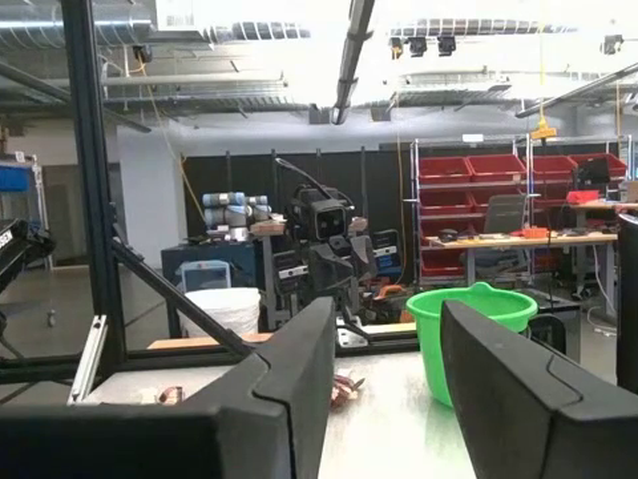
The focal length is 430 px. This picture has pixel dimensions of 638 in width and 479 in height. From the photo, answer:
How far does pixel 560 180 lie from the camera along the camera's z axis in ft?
11.79

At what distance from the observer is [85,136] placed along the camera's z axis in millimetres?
708

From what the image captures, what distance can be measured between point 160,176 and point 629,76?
15.517ft

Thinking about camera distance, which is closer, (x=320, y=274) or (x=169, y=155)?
(x=320, y=274)

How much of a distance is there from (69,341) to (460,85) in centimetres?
405.1

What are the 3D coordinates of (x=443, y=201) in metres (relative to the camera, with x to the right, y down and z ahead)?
(1.054, -0.319, 3.601)

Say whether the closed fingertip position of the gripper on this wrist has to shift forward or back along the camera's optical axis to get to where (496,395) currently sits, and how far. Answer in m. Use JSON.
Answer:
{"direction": "back", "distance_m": 0.035}

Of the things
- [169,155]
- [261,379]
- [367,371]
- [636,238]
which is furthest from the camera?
[169,155]

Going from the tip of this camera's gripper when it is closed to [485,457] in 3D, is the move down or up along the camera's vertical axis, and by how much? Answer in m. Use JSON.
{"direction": "down", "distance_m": 0.021}

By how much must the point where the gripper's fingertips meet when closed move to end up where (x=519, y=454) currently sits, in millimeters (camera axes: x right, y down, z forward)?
(14, 15, -42)

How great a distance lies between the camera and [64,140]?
456.2cm

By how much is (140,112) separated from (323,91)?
1.88m

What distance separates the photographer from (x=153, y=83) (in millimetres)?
4044

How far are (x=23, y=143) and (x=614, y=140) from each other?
5830 mm

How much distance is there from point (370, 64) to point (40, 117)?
11.109 feet

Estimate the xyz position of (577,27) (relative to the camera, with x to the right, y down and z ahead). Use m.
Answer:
(1.999, -1.639, 3.201)

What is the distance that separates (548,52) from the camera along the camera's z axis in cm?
383.4

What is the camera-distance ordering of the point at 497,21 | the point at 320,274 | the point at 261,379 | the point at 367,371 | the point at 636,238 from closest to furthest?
the point at 261,379 < the point at 320,274 < the point at 367,371 < the point at 636,238 < the point at 497,21

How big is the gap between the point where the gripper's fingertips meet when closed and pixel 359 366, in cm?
63.1

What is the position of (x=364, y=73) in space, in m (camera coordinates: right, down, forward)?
(0.430, -1.529, 3.987)

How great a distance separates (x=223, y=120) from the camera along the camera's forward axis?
14.993 feet

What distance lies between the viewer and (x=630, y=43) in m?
3.64

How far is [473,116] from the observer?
4565 mm

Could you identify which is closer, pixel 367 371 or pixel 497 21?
pixel 367 371

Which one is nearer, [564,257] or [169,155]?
[564,257]

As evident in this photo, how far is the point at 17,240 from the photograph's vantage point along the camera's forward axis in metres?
0.96

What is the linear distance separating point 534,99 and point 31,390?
4.91m
